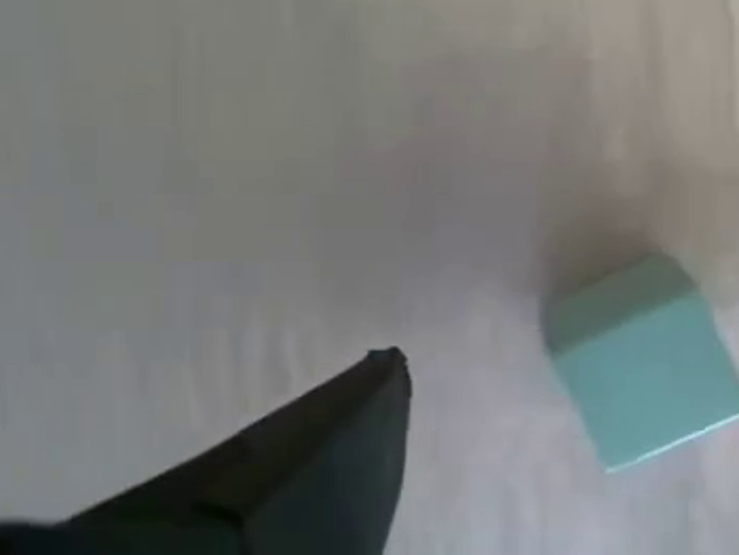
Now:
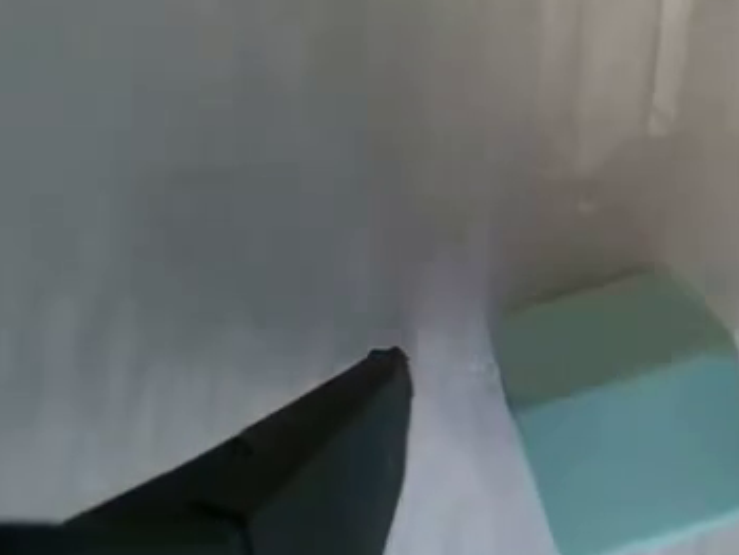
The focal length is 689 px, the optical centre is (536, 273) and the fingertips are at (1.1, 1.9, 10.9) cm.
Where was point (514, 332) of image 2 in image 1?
[555, 309]
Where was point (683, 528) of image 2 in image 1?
[691, 433]
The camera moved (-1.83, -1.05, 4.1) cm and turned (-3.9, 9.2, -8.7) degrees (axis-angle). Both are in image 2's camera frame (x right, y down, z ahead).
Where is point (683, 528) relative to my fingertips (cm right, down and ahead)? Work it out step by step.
Same point in image 1: (691, 433)
Lens distortion: small
Without the rotation = (691, 433) rotated by (3.9, -9.2, 8.7) degrees = (556, 394)
Shift in y = 394 - 528 = -134 px
Pixels from centre = 394 - 273 = 121 px
Depth = (focal length · move down - pixels from centre · move ahead) / shift = (689 · (-1.05) - 121 · 4.1) / (-134) = (-723.45 - 496.1) / (-134) = -1219.55 / (-134) = 9.1 cm
Right of the camera = (x - centre x) · depth / focal length = (683 - 536) · 9.1 / 689 = 1.9 cm
Down from the camera = (y - centre y) · depth / focal length = (528 - 273) · 9.1 / 689 = 3.4 cm
From the fingertips = (right, down, depth) - fingertips = (1.9, 3.4, 9.1) - (1.1, 1.9, 10.9) = (0.8, 1.5, -1.8) cm
If I closed now, would that point be between the fingertips? yes
